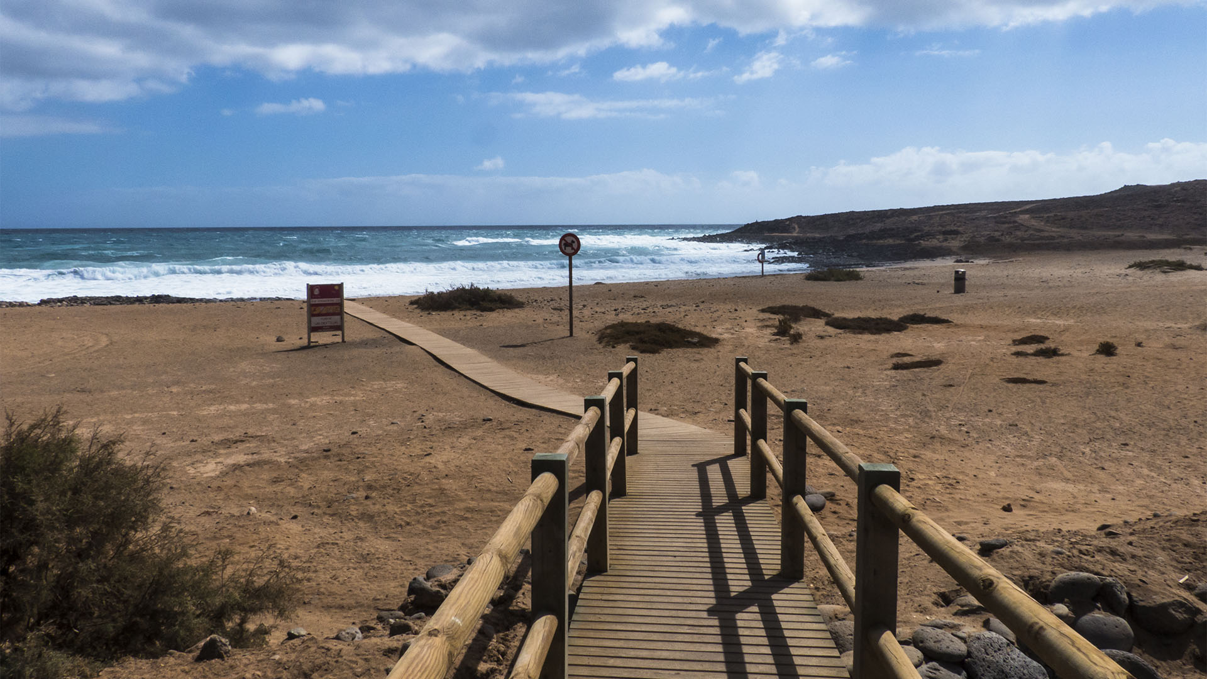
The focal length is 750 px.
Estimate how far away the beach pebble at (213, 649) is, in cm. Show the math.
Edges: (195, 645), (231, 645)
True size ≈ 16.9 cm
Apparent size = 231 - 195 = 36 px
Depth = focal length · true size / apparent size = 750 · 16.9 / 36 = 352.1 cm
